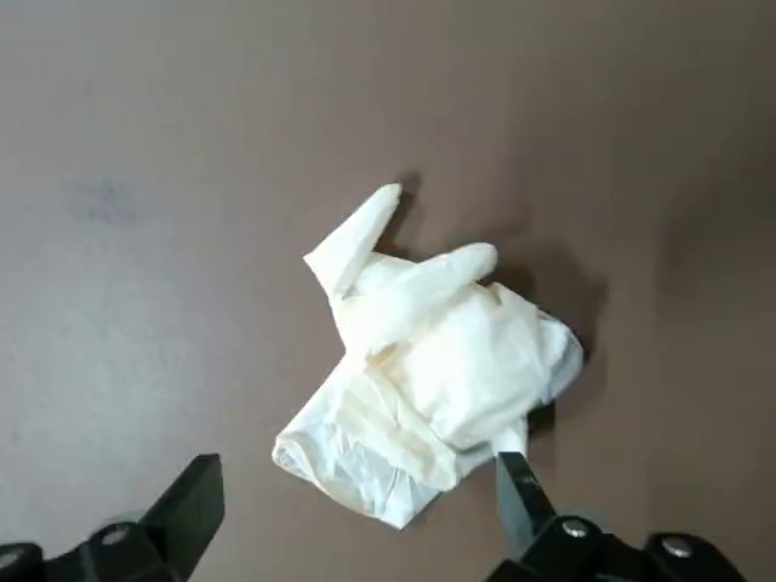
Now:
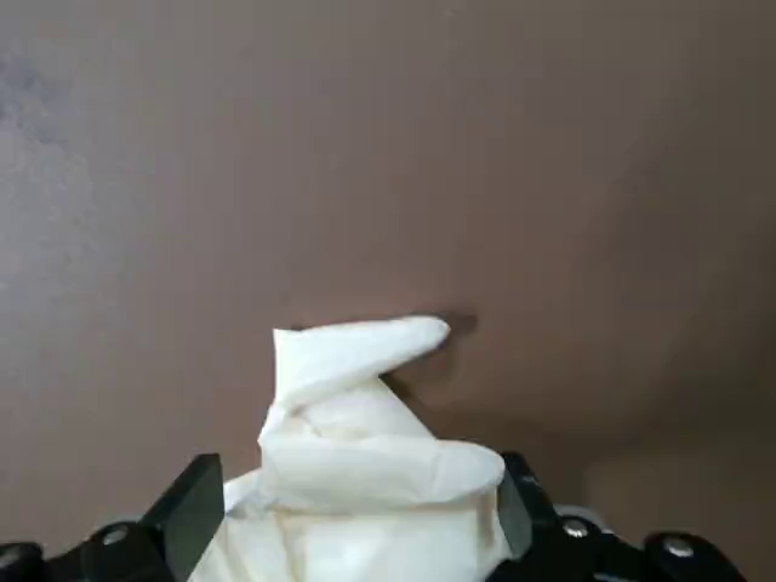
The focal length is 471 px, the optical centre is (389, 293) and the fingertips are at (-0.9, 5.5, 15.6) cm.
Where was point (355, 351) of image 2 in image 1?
[354, 232]
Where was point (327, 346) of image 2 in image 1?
[337, 240]
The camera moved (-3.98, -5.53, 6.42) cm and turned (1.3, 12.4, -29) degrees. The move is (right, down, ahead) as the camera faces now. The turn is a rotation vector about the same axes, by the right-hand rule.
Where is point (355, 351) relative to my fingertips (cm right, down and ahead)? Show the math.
In image 1: (354, 232)
Lens distortion: small
Corrected for the turn = (354, 232) rotated by (-1.3, -12.4, 29) degrees = (286, 205)
Shift in y = 205 − 351 = -146 px
Pixels from centre = 205 − 293 = -88 px
Depth = (focal length × move down − pixels from centre × move ahead) ÷ shift = (471 × (-5.53) − (-88) × 6.42) ÷ (-146) = (-2604.63 − (-564.96)) ÷ (-146) = -2039.67 ÷ (-146) = 14.0 cm
Right of the camera = (x − centre x) × depth ÷ focal length = (355 − 389) × 14.0 ÷ 471 = -1.0 cm
Down from the camera = (y − centre y) × depth ÷ focal length = (351 − 293) × 14.0 ÷ 471 = 1.7 cm
Offset = (right, down, depth) − fingertips = (-1.0, 1.7, 14.0) − (-0.9, 5.5, 15.6) = (-0.1, -3.8, -1.6) cm
If I closed now, would that point be between the fingertips? no
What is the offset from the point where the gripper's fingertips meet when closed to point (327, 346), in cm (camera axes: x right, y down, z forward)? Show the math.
In image 1: (337, 240)
Lens distortion: small
Corrected for the turn = (337, 240) rotated by (-1.3, -12.4, 29) degrees = (266, 203)
Shift in y = 203 − 346 = -143 px
Pixels from centre = 203 − 293 = -90 px
Depth = (focal length × move down − pixels from centre × move ahead) ÷ shift = (471 × (-5.53) − (-90) × 6.42) ÷ (-143) = (-2604.63 − (-577.8)) ÷ (-143) = -2026.83 ÷ (-143) = 14.2 cm
Right of the camera = (x − centre x) × depth ÷ focal length = (327 − 389) × 14.2 ÷ 471 = -1.9 cm
Down from the camera = (y − centre y) × depth ÷ focal length = (346 − 293) × 14.2 ÷ 471 = 1.6 cm
Offset = (right, down, depth) − fingertips = (-1.9, 1.6, 14.2) − (-0.9, 5.5, 15.6) = (-1.0, -3.9, -1.4) cm
If I closed now, would that point be between the fingertips? no
